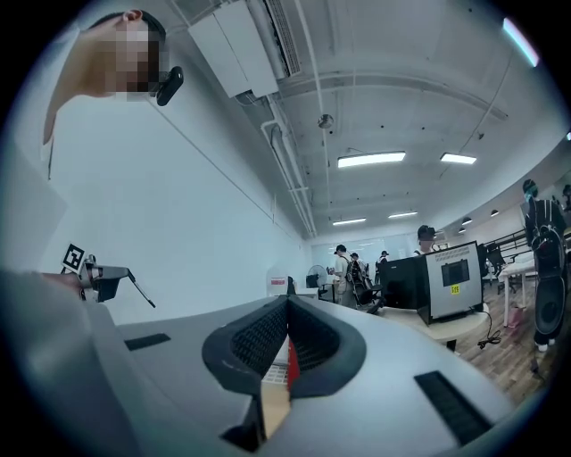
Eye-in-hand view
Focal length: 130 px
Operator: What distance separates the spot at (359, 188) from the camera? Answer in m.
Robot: It's about 4.26 m away.
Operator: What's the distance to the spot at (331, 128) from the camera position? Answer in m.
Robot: It's 2.19 m away.
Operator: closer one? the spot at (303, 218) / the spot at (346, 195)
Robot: The spot at (303, 218) is closer.
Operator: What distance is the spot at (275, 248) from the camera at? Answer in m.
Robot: It's roughly 2.43 m from the lens.
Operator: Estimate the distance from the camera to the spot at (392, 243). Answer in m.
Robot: I'd say 4.54 m.
